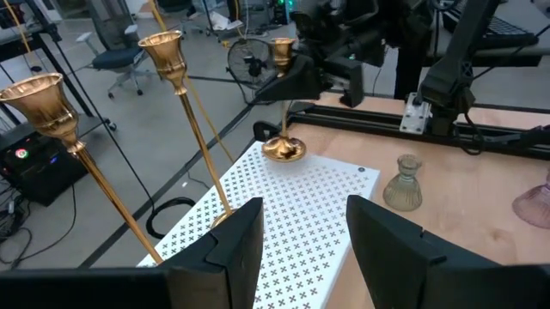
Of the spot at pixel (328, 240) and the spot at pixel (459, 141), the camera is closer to the spot at pixel (328, 240).
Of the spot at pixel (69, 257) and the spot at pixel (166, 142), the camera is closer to the spot at pixel (69, 257).
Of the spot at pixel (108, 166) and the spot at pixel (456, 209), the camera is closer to the spot at pixel (456, 209).
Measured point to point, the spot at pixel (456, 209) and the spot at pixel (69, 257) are 1.96 m apart.
